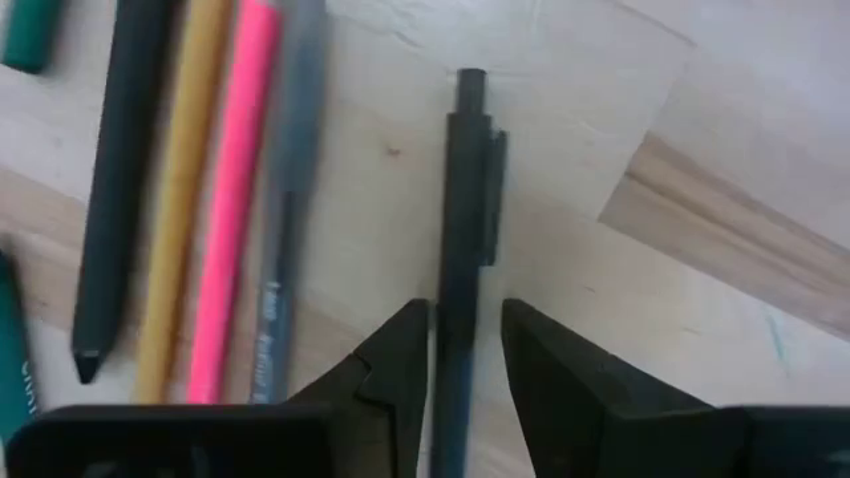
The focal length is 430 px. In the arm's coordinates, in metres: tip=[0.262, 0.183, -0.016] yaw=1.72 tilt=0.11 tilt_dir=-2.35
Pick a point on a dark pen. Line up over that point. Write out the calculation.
Dark pen: pixel (465, 227)
Where the gripper would land: (468, 317)
Offset right in the image ≈ -0.001 m
Offset up in the image ≈ 0.024 m
Image right, in the arm's axes = (cos(yaw), sin(yaw)) = (cos(1.72), sin(1.72)) = (-0.149, 0.989)
Image up, in the arm's axes = (-sin(yaw), cos(yaw)) = (-0.989, -0.149)
Move = offset right × image right + offset up × image up = -0.001 × (-0.149, 0.989) + 0.024 × (-0.989, -0.149) = (-0.024, -0.005) m
New position = tip + move = (0.262, 0.183) + (-0.024, -0.005) = (0.238, 0.178) m
Distance to move = √((-0.024)² + (-0.005)²) = 0.025 m
Lined up to begin with (within 0.02 m)? 0.025 ≥ 0.02, so no
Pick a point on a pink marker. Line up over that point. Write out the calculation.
Pink marker: pixel (237, 186)
Where the gripper would land: (468, 317)
Offset right in the image ≈ -0.056 m
Offset up in the image ≈ 0.034 m
Image right, in the arm's axes = (cos(yaw), sin(yaw)) = (cos(1.72), sin(1.72)) = (-0.149, 0.989)
Image up, in the arm's axes = (-sin(yaw), cos(yaw)) = (-0.989, -0.149)
Move = offset right × image right + offset up × image up = -0.056 × (-0.149, 0.989) + 0.034 × (-0.989, -0.149) = (-0.025, -0.060) m
New position = tip + move = (0.262, 0.183) + (-0.025, -0.060) = (0.237, 0.123) m
Distance to move = √((-0.025)² + (-0.060)²) = 0.065 m
Lined up to begin with (within 0.02 m)? 0.065 ≥ 0.02, so no
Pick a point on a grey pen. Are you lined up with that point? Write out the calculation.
Grey pen: pixel (286, 211)
Where the gripper would land: (468, 317)
Offset right in the image ≈ -0.044 m
Offset up in the image ≈ 0.027 m
Image right, in the arm's axes = (cos(yaw), sin(yaw)) = (cos(1.72), sin(1.72)) = (-0.149, 0.989)
Image up, in the arm's axes = (-sin(yaw), cos(yaw)) = (-0.989, -0.149)
Move = offset right × image right + offset up × image up = -0.044 × (-0.149, 0.989) + 0.027 × (-0.989, -0.149) = (-0.020, -0.048) m
New position = tip + move = (0.262, 0.183) + (-0.020, -0.048) = (0.242, 0.135) m
Distance to move = √((-0.020)² + (-0.048)²) = 0.052 m
Lined up (within 0.02 m)? 0.052 ≥ 0.02, so no
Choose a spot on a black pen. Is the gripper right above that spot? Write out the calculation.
Black pen: pixel (121, 173)
Where the gripper would land: (468, 317)
Offset right in the image ≈ -0.081 m
Offset up in the image ≈ 0.037 m
Image right, in the arm's axes = (cos(yaw), sin(yaw)) = (cos(1.72), sin(1.72)) = (-0.149, 0.989)
Image up, in the arm's axes = (-sin(yaw), cos(yaw)) = (-0.989, -0.149)
Move = offset right × image right + offset up × image up = -0.081 × (-0.149, 0.989) + 0.037 × (-0.989, -0.149) = (-0.025, -0.086) m
New position = tip + move = (0.262, 0.183) + (-0.025, -0.086) = (0.237, 0.097) m
Distance to move = √((-0.025)² + (-0.086)²) = 0.090 m
Lined up (within 0.02 m)? 0.090 ≥ 0.02, so no
